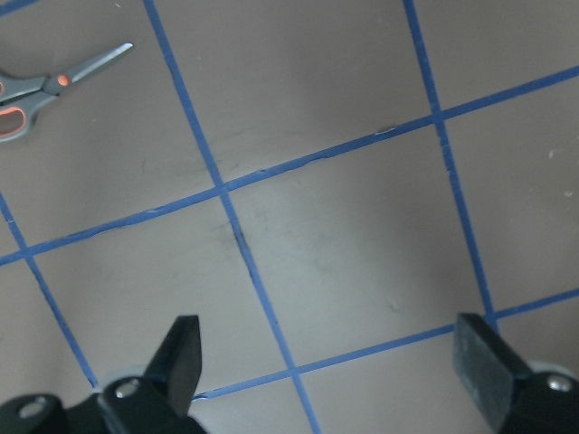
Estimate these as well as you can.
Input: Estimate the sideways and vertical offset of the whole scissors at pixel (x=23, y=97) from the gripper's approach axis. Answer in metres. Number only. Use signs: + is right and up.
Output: [-0.300, 0.101]
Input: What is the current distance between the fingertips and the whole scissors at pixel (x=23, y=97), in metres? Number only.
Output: 0.432
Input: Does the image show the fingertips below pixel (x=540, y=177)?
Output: yes
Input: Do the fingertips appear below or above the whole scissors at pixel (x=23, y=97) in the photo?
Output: below
